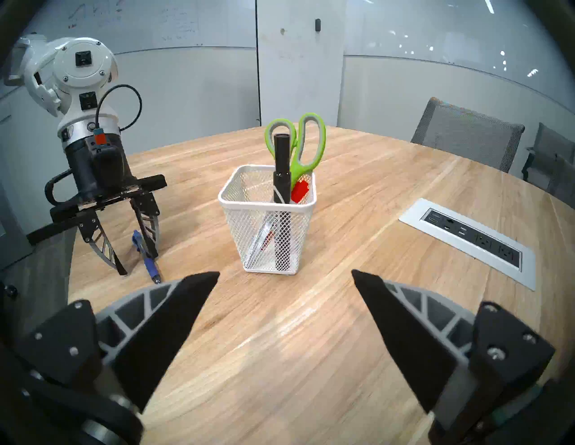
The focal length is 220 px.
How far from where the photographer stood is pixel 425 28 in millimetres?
1705

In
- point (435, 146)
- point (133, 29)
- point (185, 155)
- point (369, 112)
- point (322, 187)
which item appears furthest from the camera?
point (369, 112)

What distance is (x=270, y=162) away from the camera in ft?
1.982

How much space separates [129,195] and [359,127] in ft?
9.702

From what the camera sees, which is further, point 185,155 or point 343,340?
point 185,155

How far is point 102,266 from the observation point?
27.4cm

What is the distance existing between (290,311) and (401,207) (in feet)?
1.009

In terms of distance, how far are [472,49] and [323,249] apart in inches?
102.00

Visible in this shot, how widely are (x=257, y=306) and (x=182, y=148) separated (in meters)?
0.676

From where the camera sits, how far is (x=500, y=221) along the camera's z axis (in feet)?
1.214

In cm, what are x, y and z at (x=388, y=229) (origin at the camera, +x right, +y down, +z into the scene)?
(17.1, 2.1, 35.1)

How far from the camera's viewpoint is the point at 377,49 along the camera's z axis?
7.093 ft

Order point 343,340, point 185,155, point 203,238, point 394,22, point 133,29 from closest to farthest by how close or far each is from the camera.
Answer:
1. point 343,340
2. point 203,238
3. point 185,155
4. point 133,29
5. point 394,22

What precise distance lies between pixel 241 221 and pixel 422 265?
0.250 metres

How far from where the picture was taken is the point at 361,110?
2.609 meters

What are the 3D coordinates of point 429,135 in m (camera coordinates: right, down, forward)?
(0.682, -0.381, 0.945)

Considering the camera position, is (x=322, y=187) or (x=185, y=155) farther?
(x=185, y=155)

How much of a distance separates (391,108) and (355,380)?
282.8 centimetres

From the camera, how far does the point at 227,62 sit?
6.039 ft

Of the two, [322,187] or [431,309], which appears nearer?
[431,309]

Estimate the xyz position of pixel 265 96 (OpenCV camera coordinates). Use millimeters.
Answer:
(-179, -1153, 2016)

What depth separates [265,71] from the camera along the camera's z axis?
1896 mm

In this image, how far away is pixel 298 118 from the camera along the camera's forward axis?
93.82 inches
